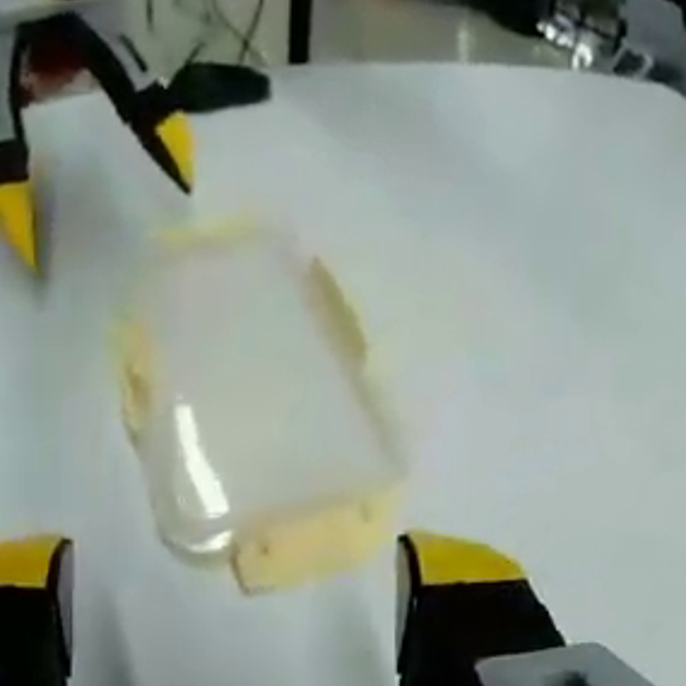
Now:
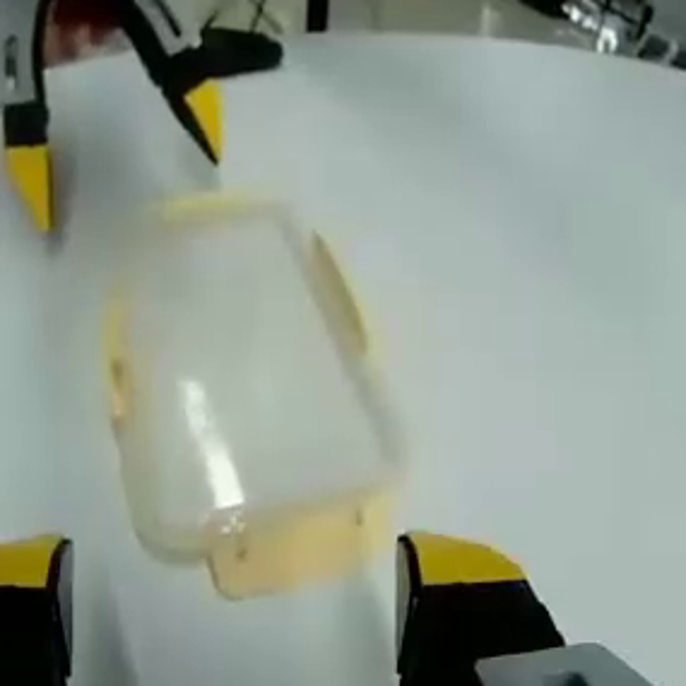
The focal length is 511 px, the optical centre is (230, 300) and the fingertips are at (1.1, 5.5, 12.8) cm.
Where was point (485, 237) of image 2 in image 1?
[472, 254]
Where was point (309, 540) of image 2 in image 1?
[321, 537]
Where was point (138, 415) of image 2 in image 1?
[154, 426]
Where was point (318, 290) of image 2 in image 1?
[318, 308]
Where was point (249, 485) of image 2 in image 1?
[261, 488]
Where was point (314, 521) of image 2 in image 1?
[324, 520]
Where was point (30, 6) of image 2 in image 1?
[6, 46]
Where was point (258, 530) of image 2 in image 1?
[276, 528]
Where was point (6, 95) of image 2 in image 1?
out of view
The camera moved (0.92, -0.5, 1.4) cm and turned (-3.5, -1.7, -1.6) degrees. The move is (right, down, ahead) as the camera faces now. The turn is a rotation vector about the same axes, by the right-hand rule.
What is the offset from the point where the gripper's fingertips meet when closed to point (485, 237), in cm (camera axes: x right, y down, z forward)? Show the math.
Same point in image 1: (472, 254)
Lens distortion: too large to triangulate
Estimated depth ≈ 27.6 cm
Right of the camera ≈ 15.1 cm
Down from the camera ≈ -3.8 cm
From the fingertips = (right, down, depth) - fingertips = (15.1, -3.8, 27.6) - (1.1, 5.5, 12.8) = (14.0, -9.3, 14.8) cm
Between the fingers? no
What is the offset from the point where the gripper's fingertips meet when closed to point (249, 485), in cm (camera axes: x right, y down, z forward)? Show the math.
Same point in image 1: (261, 488)
Lens distortion: too large to triangulate
Estimated depth ≈ 18.5 cm
Right of the camera ≈ 0.7 cm
Down from the camera ≈ 7.0 cm
From the fingertips = (right, down, depth) - fingertips = (0.7, 7.0, 18.5) - (1.1, 5.5, 12.8) = (-0.4, 1.5, 5.7) cm
Between the fingers? no
